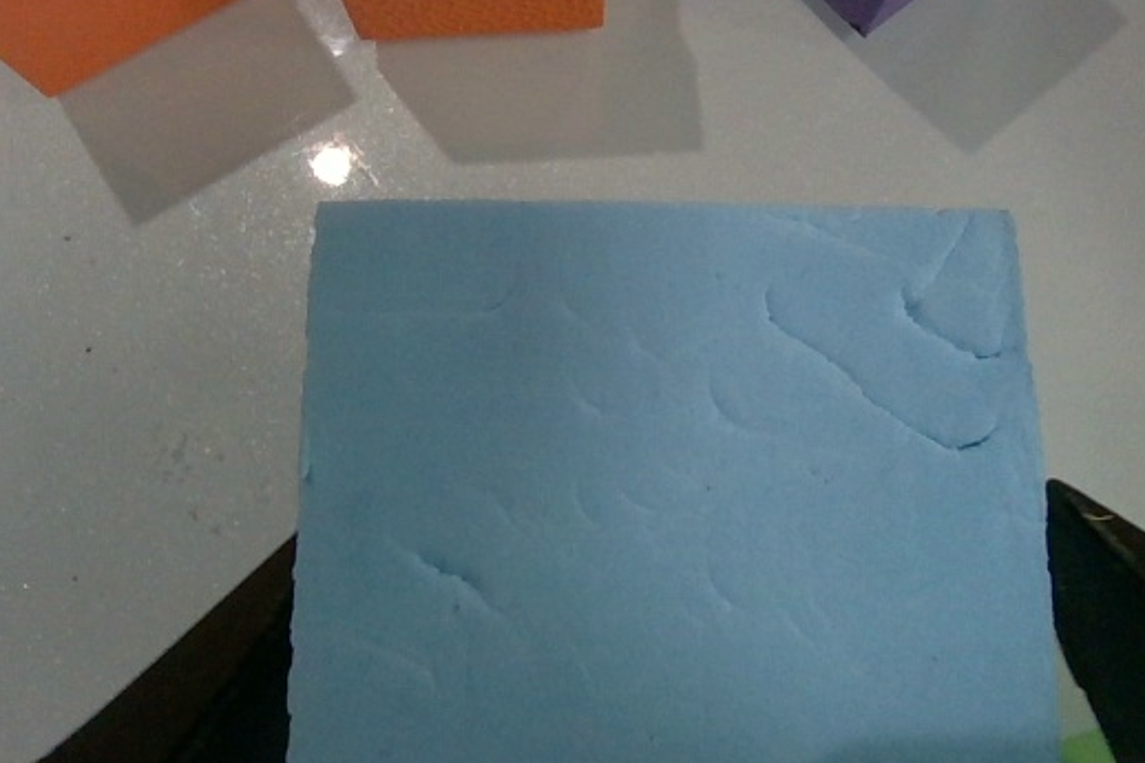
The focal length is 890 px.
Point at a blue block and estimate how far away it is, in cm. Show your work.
Location: (673, 523)
Edge pixels: (301, 513), (1042, 513)
Span in the image = 1042 - 301 = 741 px
Physical span ≈ 6.0 cm
Distance from the camera = focal length * physical span / span in the image = 890 * 6.0 / 741 = 7.2 cm
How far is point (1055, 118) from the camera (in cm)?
21.9
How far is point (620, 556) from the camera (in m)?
0.069
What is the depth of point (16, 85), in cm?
21.6
